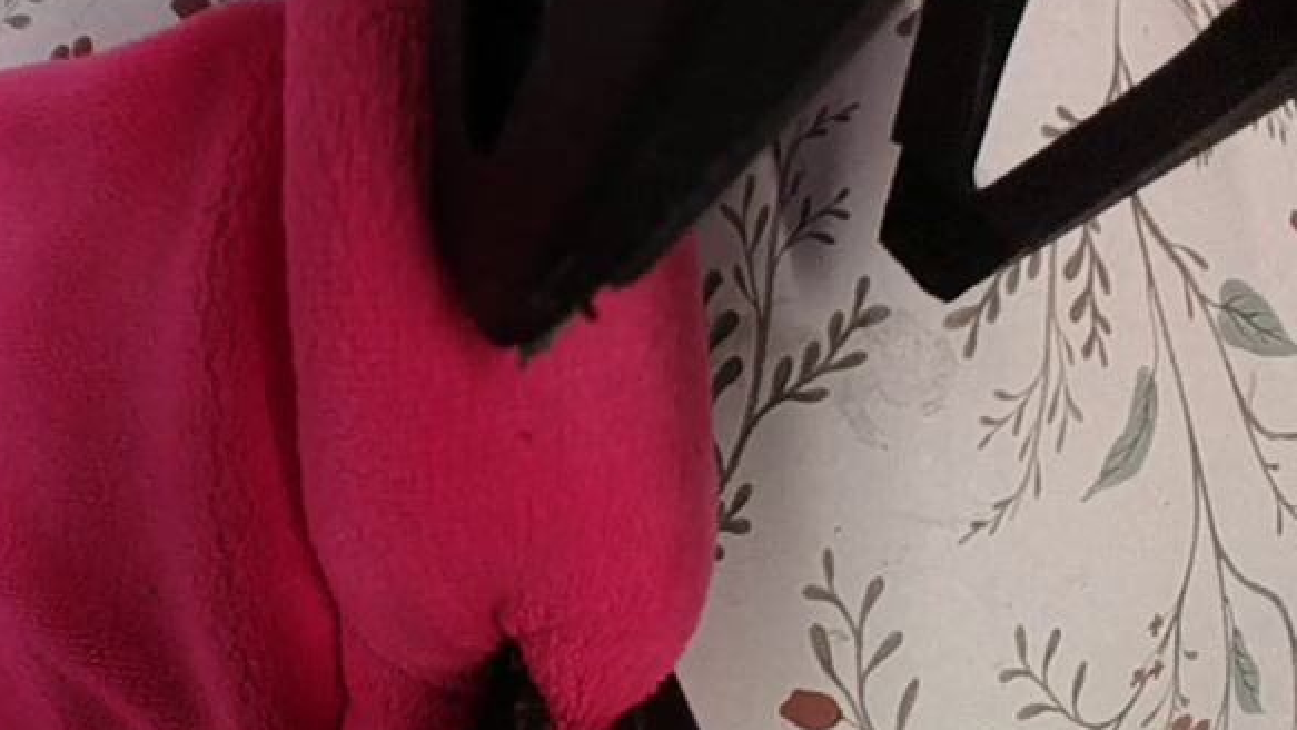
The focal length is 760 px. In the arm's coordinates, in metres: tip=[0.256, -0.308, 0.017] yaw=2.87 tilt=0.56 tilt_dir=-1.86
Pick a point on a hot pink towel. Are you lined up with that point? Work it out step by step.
Hot pink towel: at (221, 504)
Going straight down, the gripper lands at: (581, 665)
Offset right in the image ≈ -0.050 m
Offset up in the image ≈ 0.021 m
Image right, in the arm's axes = (cos(yaw), sin(yaw)) = (cos(2.87), sin(2.87)) = (-0.963, 0.268)
Image up, in the arm's axes = (-sin(yaw), cos(yaw)) = (-0.268, -0.963)
Move = offset right × image right + offset up × image up = -0.050 × (-0.963, 0.268) + 0.021 × (-0.268, -0.963) = (0.043, -0.034) m
Target = tip + move = (0.256, -0.308) + (0.043, -0.034) = (0.299, -0.342) m
Distance to move = √(0.043² + (-0.034)²) = 0.055 m
Lined up (within 0.02 m)? 0.055 ≥ 0.02, so no
